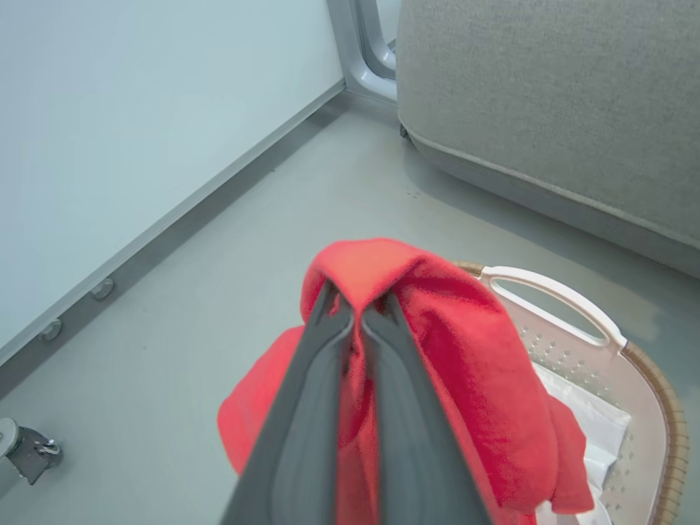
depth at the seat at (609, 109): 29.3 cm
true distance the seat at (609, 109) to the basket at (639, 407): 24.2 cm
the basket at (639, 407) observed depth: 26.1 cm
distant one of the surface at (564, 71), the surface at (164, 429): The surface at (164, 429)
